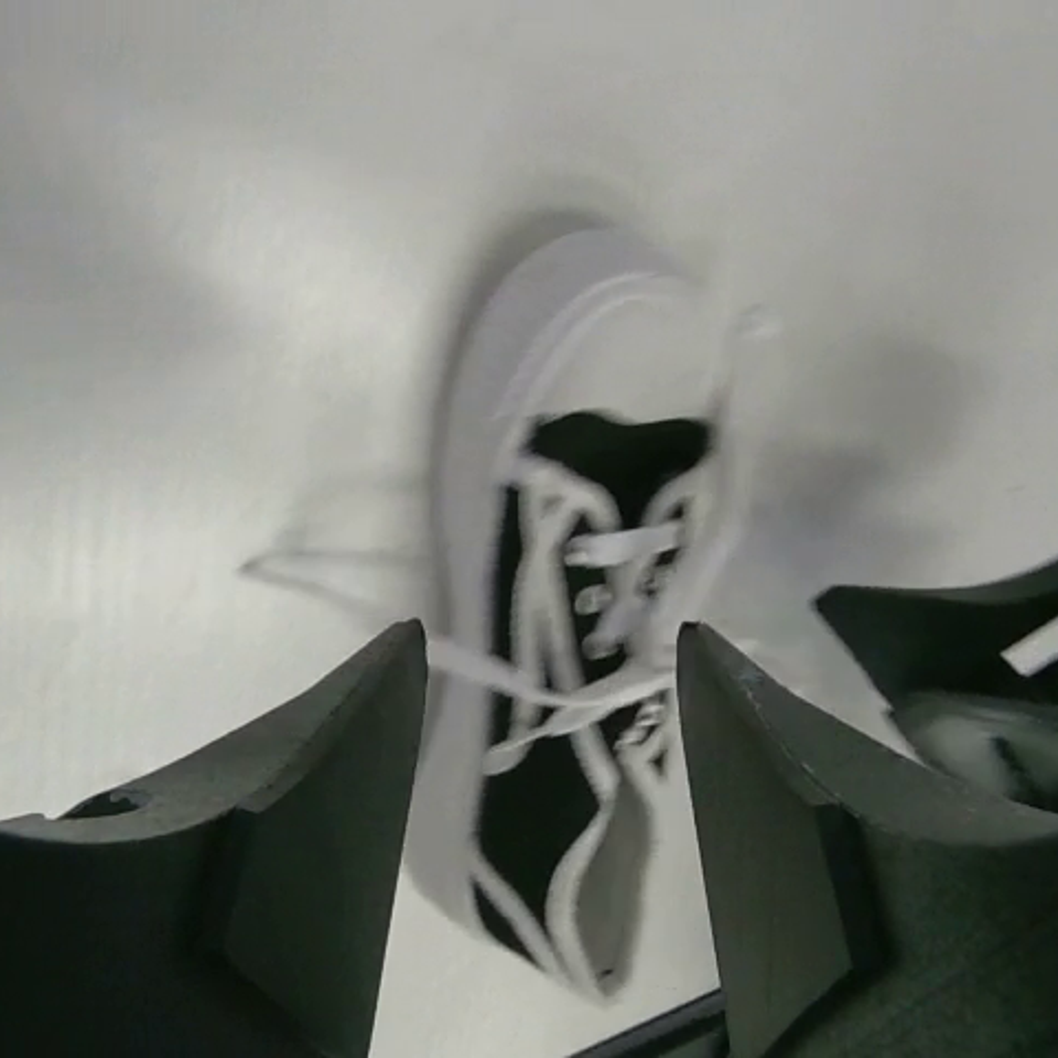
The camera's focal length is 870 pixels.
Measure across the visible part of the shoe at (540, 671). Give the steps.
Physical size ~ 23.0 cm
Opposite edges: (478, 933), (643, 243)
Apparent size = sqrt((643 - 478)**2 + (933 - 243)**2) = 709 px
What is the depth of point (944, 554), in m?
0.481
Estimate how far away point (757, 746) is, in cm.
9.1
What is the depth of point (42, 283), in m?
0.188
